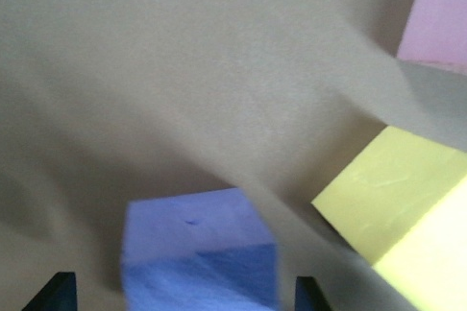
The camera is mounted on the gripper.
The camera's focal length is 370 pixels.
Which way, right or left, should the view swing so the shot moves off the purple block located at 199,260 and onto the mauve-pink block located at 459,30?
a) left
b) right
b
Does the purple block located at 199,260 sit sideways between the mauve-pink block located at 459,30 and the image's right edge?
a) no
b) yes
a
